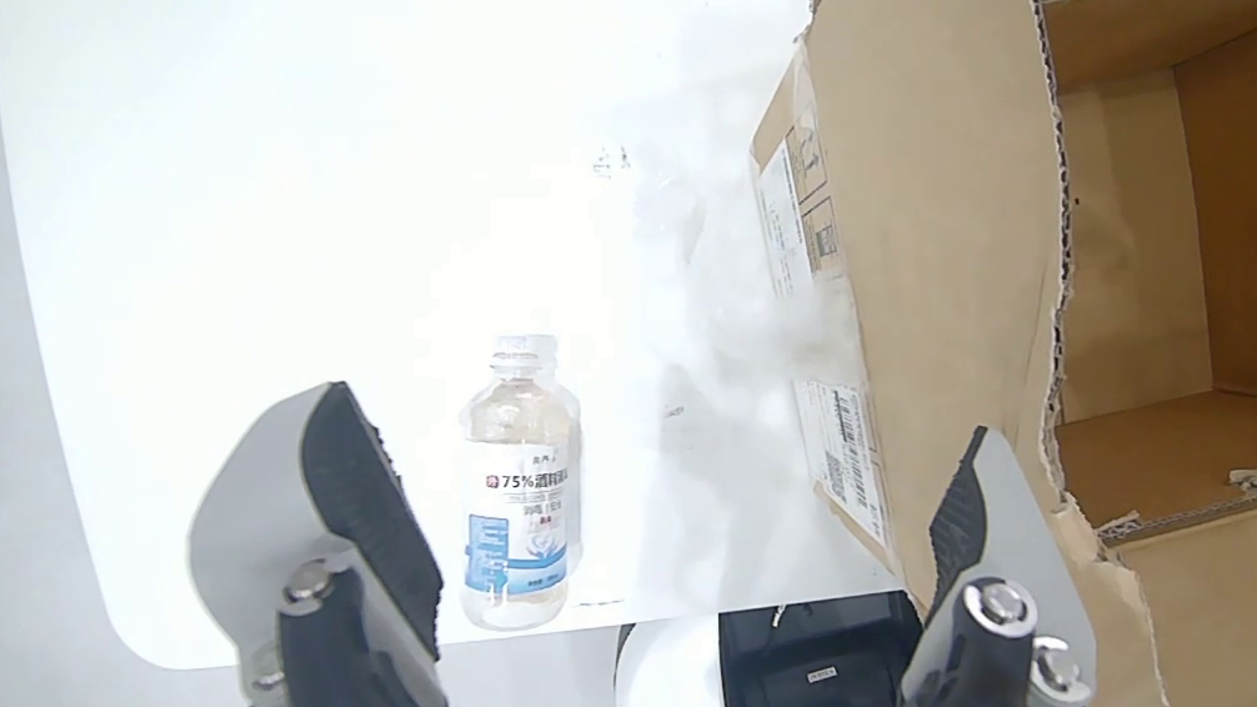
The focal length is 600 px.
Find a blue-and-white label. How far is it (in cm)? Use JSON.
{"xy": [522, 487], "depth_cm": 35.0}
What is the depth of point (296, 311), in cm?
38.6
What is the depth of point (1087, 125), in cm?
37.4
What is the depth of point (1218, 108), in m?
0.34
